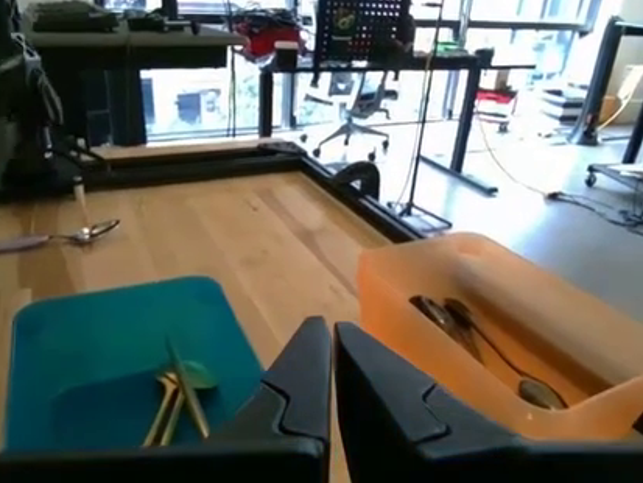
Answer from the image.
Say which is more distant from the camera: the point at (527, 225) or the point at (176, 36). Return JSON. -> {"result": "point at (527, 225)"}
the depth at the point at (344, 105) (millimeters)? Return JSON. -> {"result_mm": 3560}
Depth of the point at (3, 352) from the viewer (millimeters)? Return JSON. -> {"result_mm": 354}
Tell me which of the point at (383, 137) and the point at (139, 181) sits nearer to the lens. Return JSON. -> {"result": "point at (139, 181)"}
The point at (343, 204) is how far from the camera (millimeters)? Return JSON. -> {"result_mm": 656}
